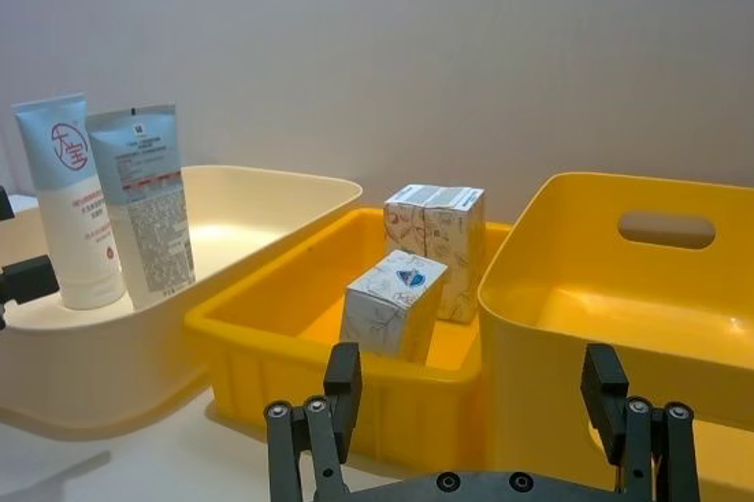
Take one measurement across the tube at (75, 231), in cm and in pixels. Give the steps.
Real size ≈ 17.4 cm
Edge pixels: (48, 99), (91, 307)
Size in pixels = √((91 - 48)² + (307 - 99)²) = 212 px
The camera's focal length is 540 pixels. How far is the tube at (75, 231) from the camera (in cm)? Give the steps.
Distance = focal length × real size / size in pixels = 540 × 17.4 / 212 = 44.3 cm
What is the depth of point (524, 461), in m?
0.253
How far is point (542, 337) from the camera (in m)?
0.218
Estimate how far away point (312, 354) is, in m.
0.284
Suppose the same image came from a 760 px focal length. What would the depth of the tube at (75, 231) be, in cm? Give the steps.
Distance = focal length × real size / size in pixels = 760 × 17.4 / 212 = 62.4 cm
